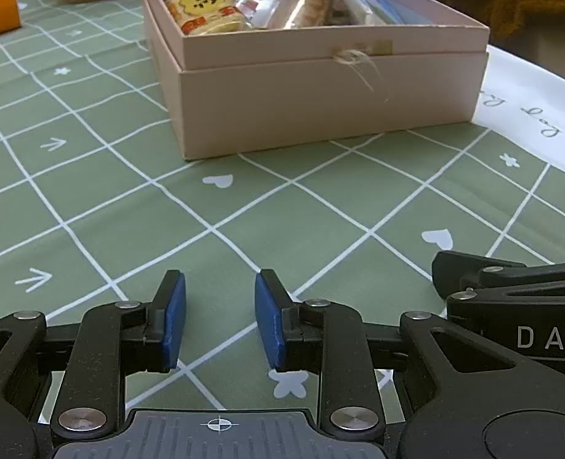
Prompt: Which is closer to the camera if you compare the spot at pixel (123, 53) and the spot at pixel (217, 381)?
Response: Pretty sure it's the spot at pixel (217, 381).

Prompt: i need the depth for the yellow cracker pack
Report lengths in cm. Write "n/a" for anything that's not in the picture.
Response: The depth is 25.1 centimetres.

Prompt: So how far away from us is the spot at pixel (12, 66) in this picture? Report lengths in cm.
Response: The depth is 32.9 centimetres.

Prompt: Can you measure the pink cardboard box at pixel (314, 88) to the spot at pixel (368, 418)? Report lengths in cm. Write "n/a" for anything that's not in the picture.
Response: My estimate is 19.2 centimetres.

